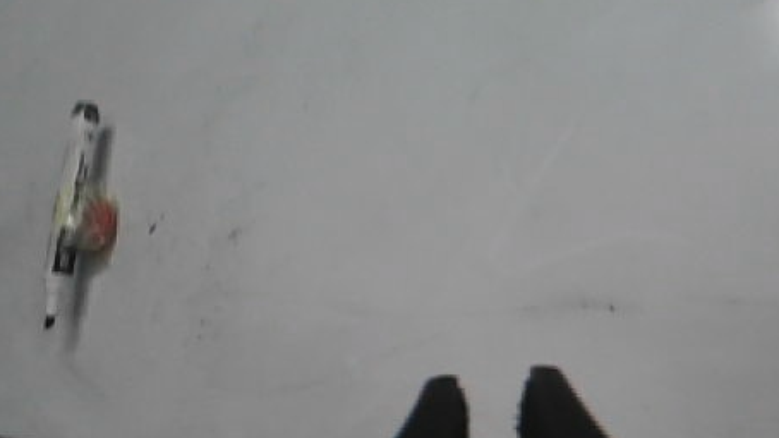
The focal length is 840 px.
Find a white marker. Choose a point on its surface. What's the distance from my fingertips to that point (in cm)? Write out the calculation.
Where the fingertips would meet: pixel (500, 433), depth ≈ 11.7 cm
White marker: pixel (86, 115), depth ≈ 52.6 cm
Forward = object depth - fingertip depth = 52.6 - 11.7 = 40.9 cm
Right of the fingertips ≈ -25.5 cm
Down from the fingertips ≈ -8.7 cm
Straight-line distance = √(forward² + right² + down²) = √(40.9² + (-25.5)² + (-8.7)²) = 49.0 cm
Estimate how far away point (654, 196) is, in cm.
32.7
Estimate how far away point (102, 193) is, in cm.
51.2
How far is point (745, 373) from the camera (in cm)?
29.3
